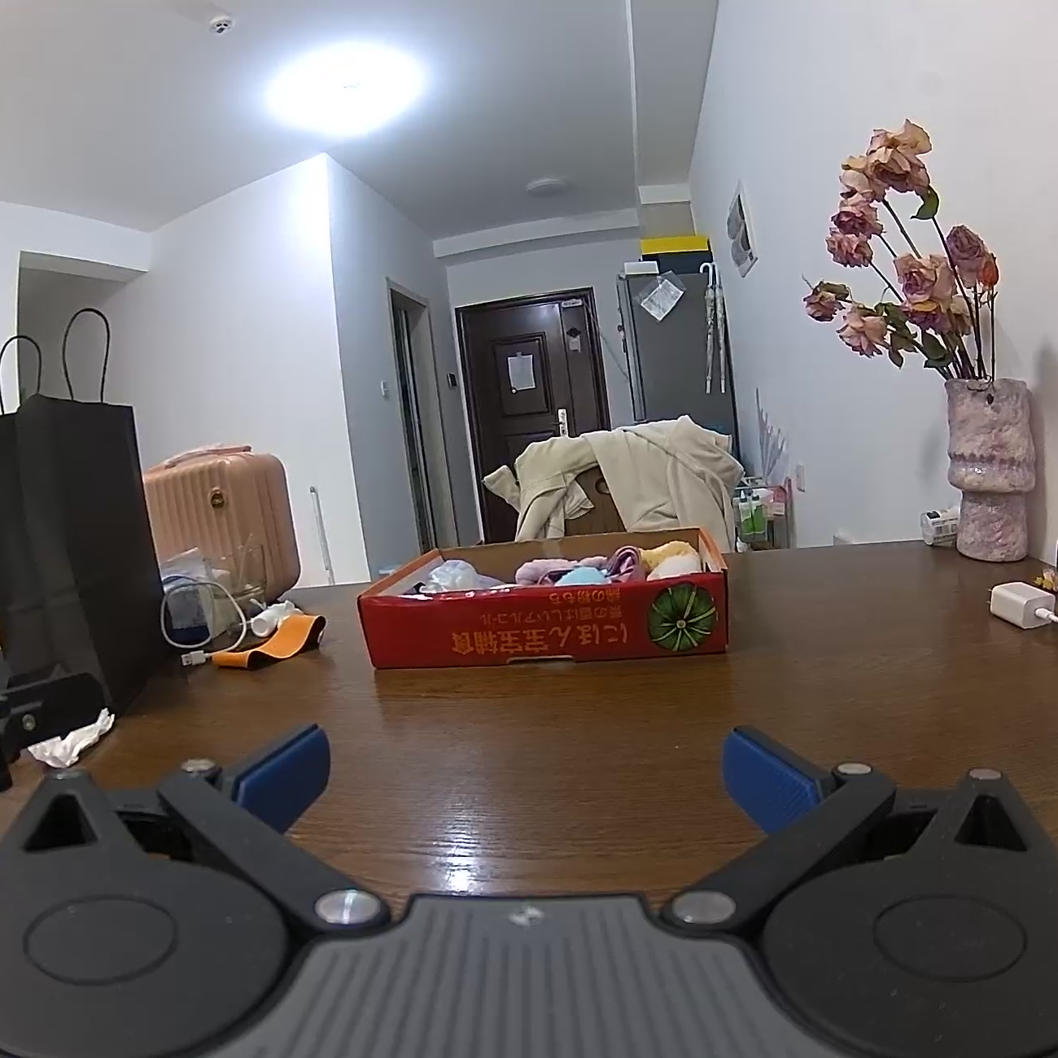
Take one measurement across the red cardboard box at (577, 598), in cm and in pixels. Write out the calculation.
True size ≈ 31.8 cm
Opposite edges: (360, 612), (725, 590)
Size in the image = √((725 − 360)² + (612 − 590)²) = 366 px
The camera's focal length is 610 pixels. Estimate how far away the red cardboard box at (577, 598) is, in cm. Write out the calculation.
Depth = focal length × true size ÷ size in the image = 610 × 31.8 ÷ 366 = 53.0 cm
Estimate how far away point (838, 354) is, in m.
1.346
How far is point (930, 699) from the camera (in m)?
0.347
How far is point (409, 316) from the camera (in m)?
4.082
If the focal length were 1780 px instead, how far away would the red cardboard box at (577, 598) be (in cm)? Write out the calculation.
Depth = focal length × true size ÷ size in the image = 1780 × 31.8 ÷ 366 = 154.7 cm
